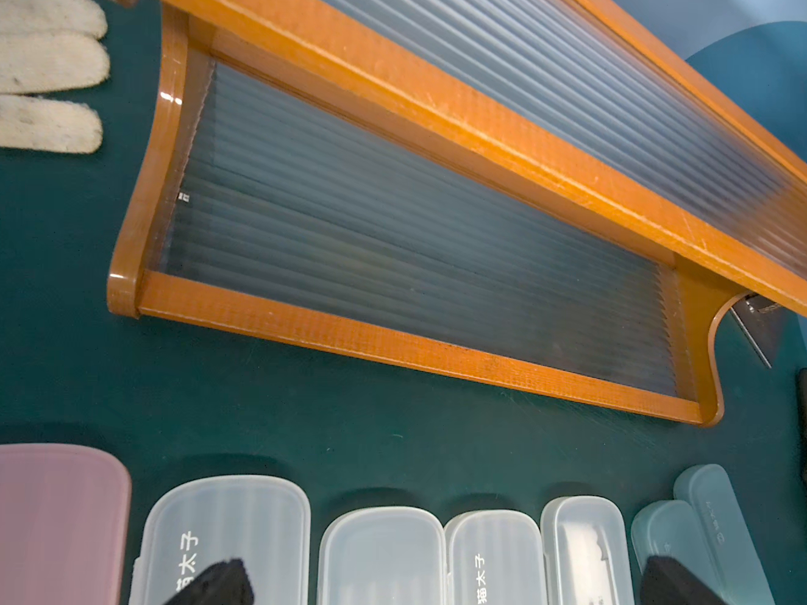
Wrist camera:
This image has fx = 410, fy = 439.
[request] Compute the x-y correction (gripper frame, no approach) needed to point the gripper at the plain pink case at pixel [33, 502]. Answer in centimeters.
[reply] left: 17.0; down: 4.5
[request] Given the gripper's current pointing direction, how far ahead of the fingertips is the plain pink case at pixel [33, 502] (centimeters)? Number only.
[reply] 5.9
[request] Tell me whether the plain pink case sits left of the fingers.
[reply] yes
